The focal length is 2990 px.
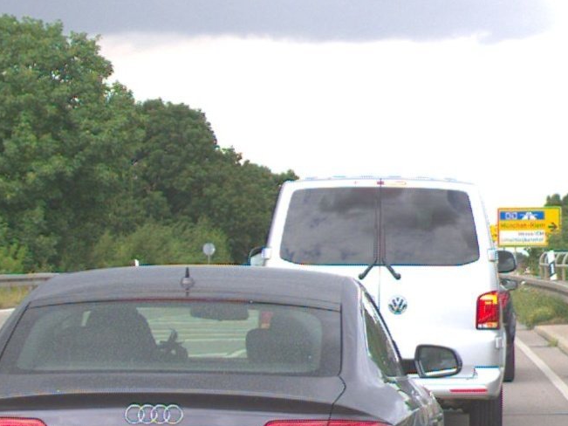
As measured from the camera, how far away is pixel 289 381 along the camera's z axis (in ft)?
32.7

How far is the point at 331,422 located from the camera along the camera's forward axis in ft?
31.8

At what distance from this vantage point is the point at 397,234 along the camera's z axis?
21.7m

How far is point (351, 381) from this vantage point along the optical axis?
32.9 feet

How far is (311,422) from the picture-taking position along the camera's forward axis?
31.6 feet

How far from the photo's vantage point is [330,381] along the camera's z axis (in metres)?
10.0
